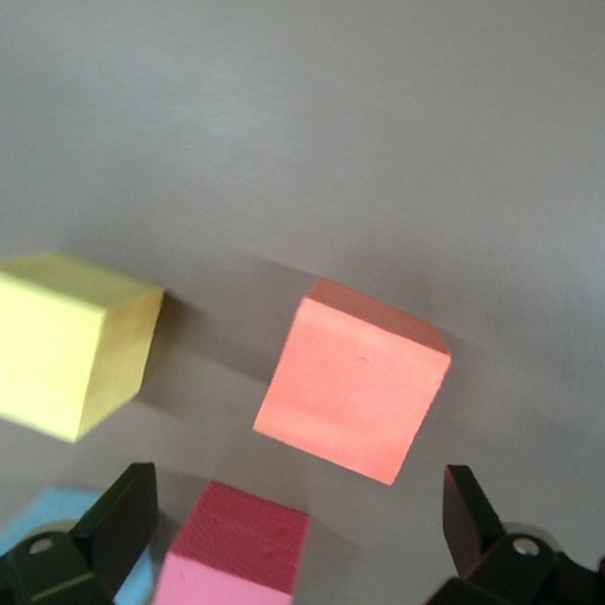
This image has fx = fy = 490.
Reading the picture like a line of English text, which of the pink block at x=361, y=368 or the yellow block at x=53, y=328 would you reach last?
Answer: the pink block
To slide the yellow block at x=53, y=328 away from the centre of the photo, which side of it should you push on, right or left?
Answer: right
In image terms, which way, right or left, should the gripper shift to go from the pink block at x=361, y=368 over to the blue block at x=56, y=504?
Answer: left
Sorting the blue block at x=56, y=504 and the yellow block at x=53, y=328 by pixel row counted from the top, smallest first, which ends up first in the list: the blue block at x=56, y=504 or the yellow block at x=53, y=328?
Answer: the yellow block
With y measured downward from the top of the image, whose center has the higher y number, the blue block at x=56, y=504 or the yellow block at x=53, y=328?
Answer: the blue block
